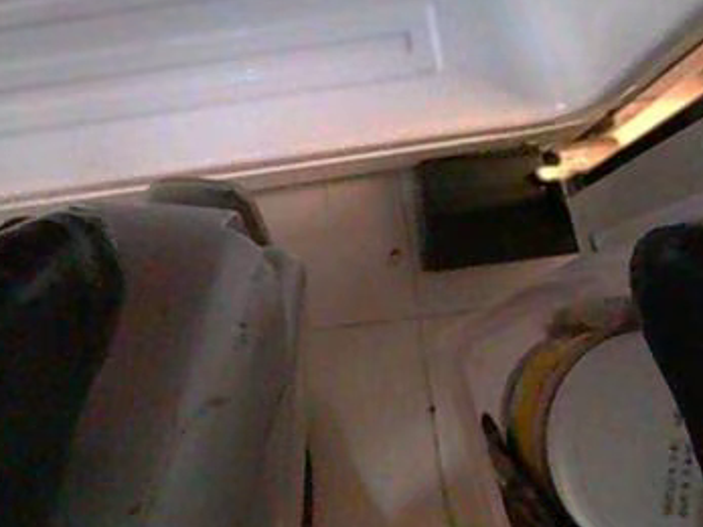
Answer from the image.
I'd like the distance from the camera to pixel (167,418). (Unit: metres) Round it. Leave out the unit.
0.11
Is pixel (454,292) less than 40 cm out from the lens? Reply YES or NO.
NO
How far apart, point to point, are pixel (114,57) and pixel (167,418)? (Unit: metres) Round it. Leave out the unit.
0.32
